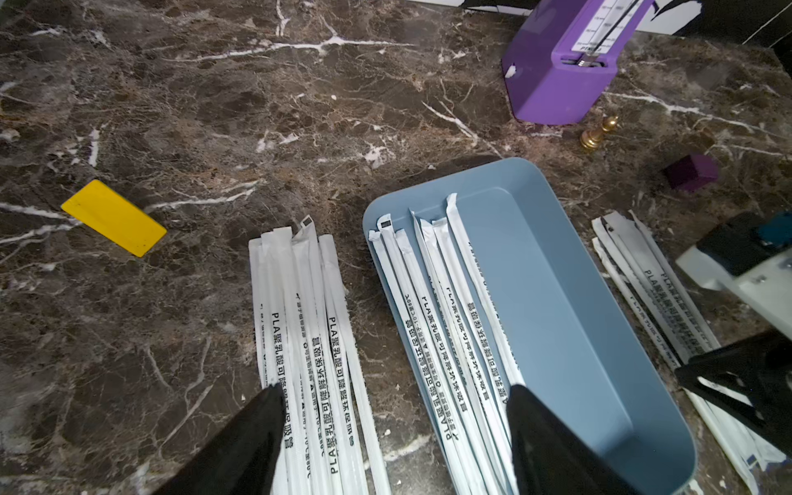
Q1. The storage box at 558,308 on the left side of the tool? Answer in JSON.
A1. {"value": false}

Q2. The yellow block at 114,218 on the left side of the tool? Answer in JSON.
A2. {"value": true}

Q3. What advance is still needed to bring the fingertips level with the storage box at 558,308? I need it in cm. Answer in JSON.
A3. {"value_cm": 15.0}

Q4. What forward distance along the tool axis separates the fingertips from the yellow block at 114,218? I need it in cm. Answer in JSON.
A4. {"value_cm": 14.3}

